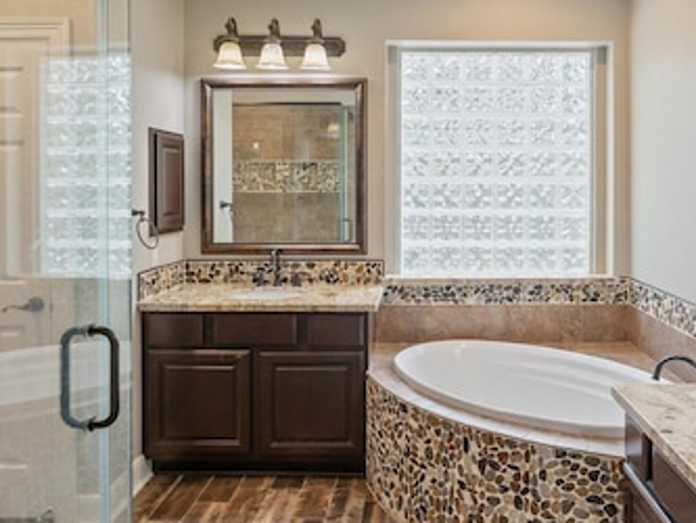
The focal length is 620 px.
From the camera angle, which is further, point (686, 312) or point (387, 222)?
point (387, 222)

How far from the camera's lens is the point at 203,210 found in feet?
12.5

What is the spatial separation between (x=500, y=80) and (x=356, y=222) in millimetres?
1217

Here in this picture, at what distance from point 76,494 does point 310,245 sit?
2084mm

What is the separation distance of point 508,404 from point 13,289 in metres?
2.49

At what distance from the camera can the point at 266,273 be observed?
3.77m

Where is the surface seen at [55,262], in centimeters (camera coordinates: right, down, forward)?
(-81, -1, 185)

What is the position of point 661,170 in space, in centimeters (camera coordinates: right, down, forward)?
(159, -46, 299)

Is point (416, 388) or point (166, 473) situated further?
point (166, 473)

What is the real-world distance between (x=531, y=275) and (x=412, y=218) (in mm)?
788

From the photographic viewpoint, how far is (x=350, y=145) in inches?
145

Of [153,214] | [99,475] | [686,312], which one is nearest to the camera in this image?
[99,475]

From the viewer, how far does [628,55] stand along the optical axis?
134 inches

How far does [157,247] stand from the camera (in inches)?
136

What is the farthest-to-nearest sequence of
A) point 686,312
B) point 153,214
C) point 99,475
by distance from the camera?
point 153,214 → point 686,312 → point 99,475

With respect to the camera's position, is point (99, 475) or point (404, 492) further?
point (404, 492)

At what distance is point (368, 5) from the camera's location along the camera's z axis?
3.56m

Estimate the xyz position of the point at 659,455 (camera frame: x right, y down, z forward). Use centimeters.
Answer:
(89, 55, 175)

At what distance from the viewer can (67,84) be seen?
1849mm

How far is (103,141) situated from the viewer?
188 centimetres

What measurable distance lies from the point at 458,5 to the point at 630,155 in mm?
1335

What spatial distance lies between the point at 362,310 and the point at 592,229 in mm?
1510

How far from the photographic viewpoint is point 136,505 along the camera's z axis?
3.14 m
